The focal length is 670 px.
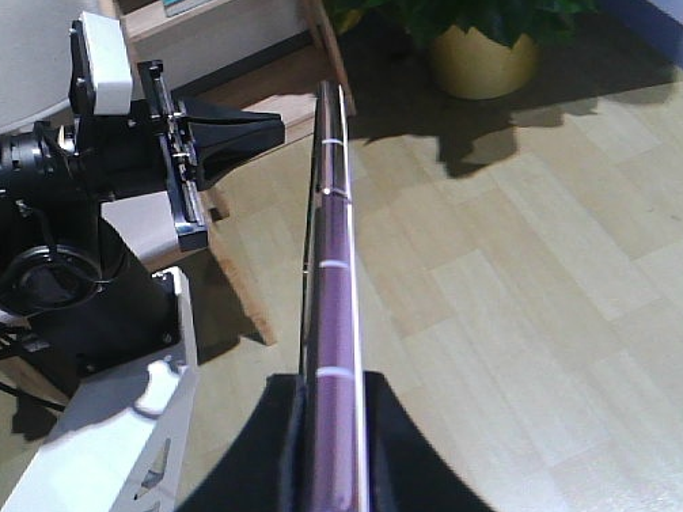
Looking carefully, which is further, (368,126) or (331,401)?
(368,126)

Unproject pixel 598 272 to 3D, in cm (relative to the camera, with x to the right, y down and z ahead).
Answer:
(53.6, 3.4, 142.4)

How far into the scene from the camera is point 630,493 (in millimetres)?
1139

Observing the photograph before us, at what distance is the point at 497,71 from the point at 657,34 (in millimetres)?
419

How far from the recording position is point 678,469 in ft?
3.763

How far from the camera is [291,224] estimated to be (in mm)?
1722

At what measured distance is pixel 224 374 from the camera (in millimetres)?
1469

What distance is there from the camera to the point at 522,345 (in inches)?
53.35

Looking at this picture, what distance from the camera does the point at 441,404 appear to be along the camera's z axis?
1.314 metres

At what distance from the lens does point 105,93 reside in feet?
1.261

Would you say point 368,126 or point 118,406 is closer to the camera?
point 118,406

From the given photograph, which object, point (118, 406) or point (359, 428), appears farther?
point (118, 406)

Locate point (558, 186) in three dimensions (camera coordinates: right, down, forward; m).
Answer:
(0.509, -0.162, 1.590)

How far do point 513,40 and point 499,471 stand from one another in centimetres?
89.8

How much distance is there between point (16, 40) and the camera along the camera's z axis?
4.238ft

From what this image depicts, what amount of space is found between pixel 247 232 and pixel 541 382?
2.692 feet

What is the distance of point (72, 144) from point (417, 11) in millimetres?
1163

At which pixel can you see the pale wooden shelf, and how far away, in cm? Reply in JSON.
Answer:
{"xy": [212, 4], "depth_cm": 154.1}
